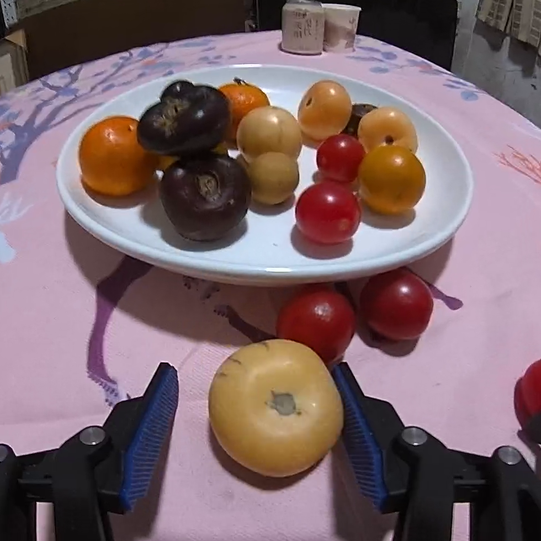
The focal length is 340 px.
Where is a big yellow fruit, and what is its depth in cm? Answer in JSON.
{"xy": [275, 415], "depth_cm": 9.1}
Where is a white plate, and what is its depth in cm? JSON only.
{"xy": [444, 233], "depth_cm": 12.7}
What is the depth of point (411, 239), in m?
0.153
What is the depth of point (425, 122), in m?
0.208
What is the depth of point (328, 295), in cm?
11.9
